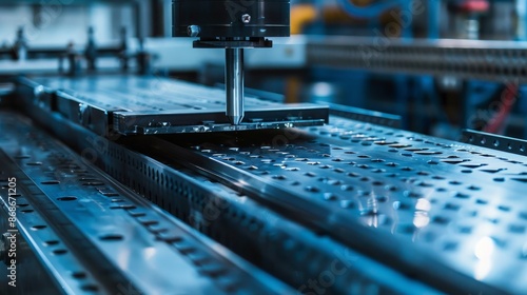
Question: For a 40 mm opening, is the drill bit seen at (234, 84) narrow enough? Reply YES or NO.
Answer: YES

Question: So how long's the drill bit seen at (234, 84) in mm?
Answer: 75

